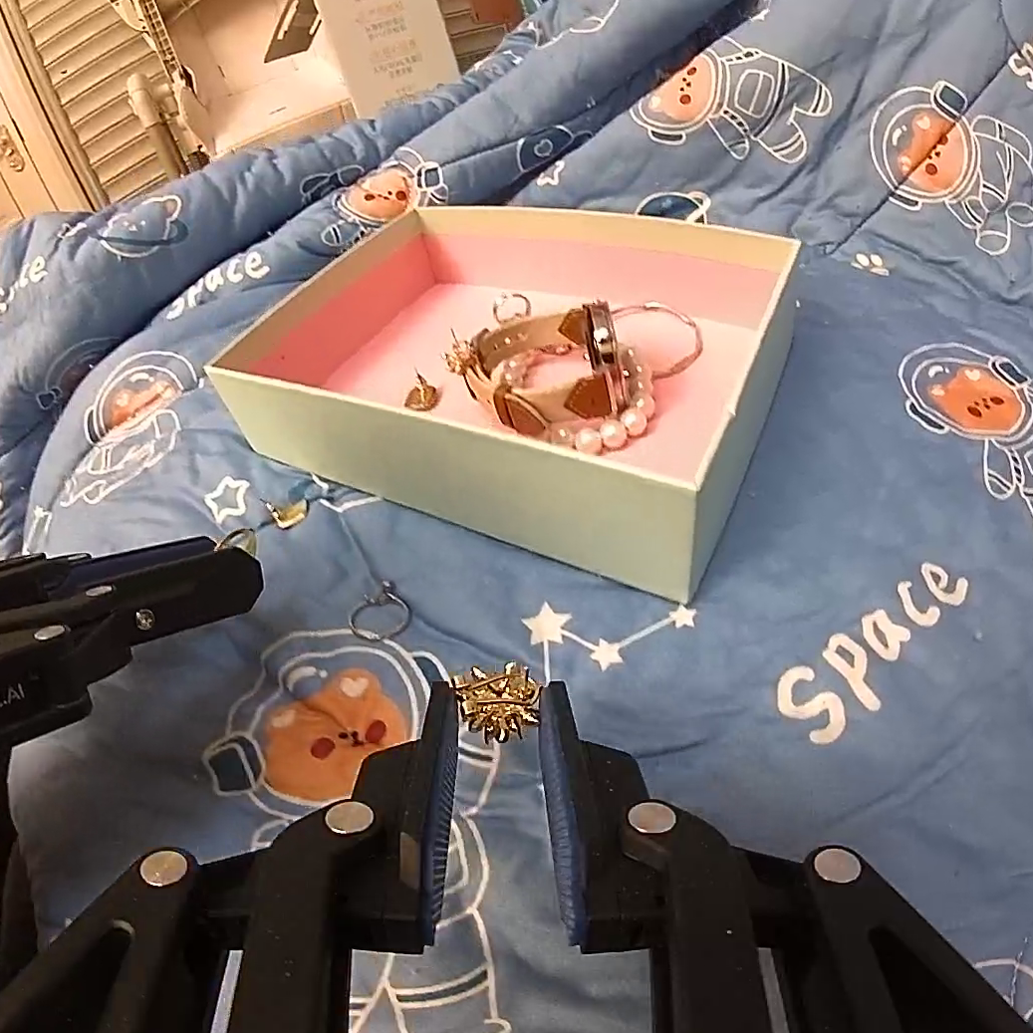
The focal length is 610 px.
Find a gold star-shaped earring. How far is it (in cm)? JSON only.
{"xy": [498, 705], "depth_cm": 12.2}
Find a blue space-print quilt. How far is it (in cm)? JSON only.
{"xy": [985, 638], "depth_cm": 13.3}
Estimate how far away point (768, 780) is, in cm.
13.2
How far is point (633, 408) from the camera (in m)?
0.22
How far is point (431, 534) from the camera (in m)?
0.21
